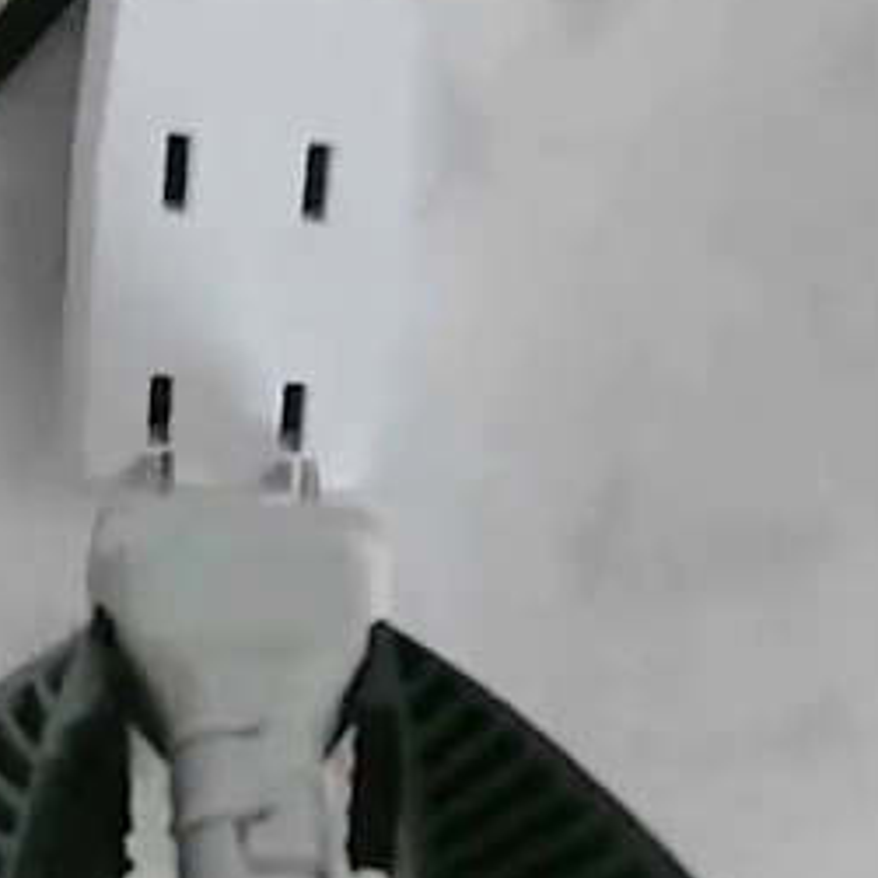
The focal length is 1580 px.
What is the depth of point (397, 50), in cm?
13.6
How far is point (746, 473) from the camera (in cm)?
16.9
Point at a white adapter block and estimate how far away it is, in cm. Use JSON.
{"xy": [239, 264], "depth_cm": 13.9}
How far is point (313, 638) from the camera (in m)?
0.120
